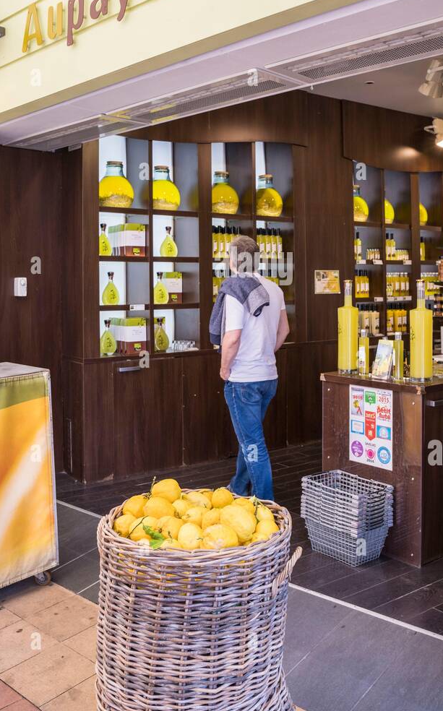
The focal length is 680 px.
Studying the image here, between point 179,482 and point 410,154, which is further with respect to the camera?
point 410,154

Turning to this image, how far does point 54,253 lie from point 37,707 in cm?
360

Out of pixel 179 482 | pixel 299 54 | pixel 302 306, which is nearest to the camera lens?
pixel 299 54

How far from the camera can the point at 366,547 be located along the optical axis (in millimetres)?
3505

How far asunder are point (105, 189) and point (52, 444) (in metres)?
2.53

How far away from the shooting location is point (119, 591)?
5.38 feet

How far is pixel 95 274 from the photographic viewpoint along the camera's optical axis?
5.22 metres

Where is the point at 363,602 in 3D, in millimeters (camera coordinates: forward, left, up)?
(3143, -639, -1107)

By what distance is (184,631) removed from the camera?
5.16ft

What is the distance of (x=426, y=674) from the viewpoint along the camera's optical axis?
2527 mm

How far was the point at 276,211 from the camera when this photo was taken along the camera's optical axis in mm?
6180

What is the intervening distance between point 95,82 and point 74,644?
270 centimetres

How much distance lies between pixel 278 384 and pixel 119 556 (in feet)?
15.2

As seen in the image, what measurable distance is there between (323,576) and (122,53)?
9.09ft

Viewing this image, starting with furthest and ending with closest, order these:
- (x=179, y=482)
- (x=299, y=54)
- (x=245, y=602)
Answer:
(x=179, y=482), (x=299, y=54), (x=245, y=602)

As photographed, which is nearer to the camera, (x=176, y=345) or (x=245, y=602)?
(x=245, y=602)

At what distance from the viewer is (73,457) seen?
5416mm

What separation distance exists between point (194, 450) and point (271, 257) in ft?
6.17

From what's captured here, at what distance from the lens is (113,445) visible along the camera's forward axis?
537 cm

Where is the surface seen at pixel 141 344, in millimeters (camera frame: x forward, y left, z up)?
(5441, 631, 94)

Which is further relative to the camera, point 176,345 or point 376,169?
point 376,169

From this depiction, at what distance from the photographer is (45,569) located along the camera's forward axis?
3504 mm

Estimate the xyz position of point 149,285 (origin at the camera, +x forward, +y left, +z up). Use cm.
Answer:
(551, 58, 57)
